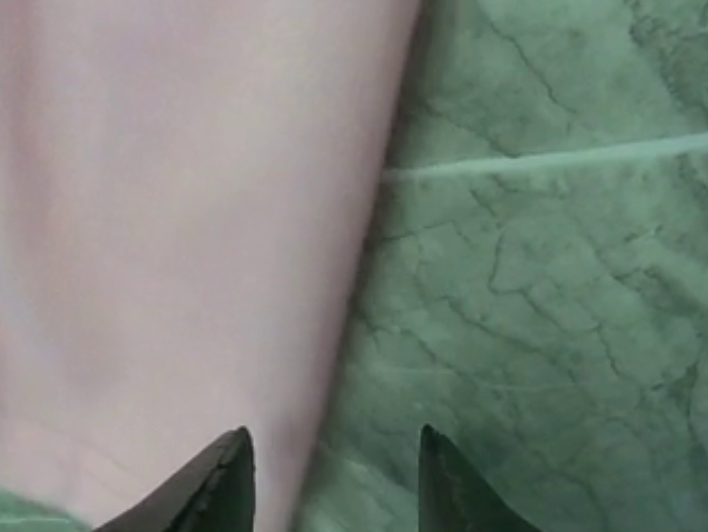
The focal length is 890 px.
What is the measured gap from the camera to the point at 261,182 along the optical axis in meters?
0.142

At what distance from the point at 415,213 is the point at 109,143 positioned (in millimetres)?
55

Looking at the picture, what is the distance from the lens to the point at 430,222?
0.141m

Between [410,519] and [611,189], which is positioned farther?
[410,519]

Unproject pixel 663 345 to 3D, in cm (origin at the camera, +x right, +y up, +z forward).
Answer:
(4.6, -1.2, 13.2)

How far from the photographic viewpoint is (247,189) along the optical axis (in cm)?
14.4

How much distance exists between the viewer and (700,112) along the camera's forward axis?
0.388 feet

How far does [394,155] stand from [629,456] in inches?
2.41

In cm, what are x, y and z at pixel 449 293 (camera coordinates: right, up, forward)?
(1.5, -0.5, 14.5)

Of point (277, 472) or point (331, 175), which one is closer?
point (331, 175)

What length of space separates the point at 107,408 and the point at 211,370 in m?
0.032

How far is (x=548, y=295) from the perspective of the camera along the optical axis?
0.451ft

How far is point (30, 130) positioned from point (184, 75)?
3.8 cm

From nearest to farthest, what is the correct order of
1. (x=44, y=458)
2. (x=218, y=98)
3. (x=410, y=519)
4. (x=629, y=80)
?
(x=629, y=80), (x=218, y=98), (x=410, y=519), (x=44, y=458)

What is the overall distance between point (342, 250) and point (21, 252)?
72mm

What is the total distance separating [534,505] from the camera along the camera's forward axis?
15.3cm

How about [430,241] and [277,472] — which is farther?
[277,472]

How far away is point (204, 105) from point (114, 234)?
0.035 m

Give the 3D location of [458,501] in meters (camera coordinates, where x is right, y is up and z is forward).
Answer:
(0.013, -0.028, 0.105)

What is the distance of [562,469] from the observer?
0.485 feet

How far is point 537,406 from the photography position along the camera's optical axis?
0.477 feet

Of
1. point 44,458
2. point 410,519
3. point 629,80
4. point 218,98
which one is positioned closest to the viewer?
point 629,80

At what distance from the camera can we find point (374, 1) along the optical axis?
0.406 feet
